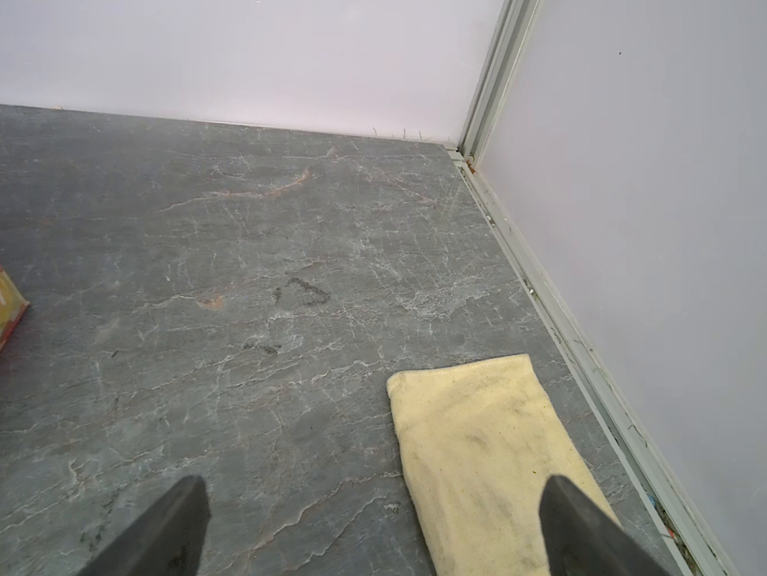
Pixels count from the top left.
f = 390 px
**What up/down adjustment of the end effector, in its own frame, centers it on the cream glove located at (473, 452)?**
down by 14.0 cm

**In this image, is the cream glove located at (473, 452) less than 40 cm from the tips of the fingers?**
yes

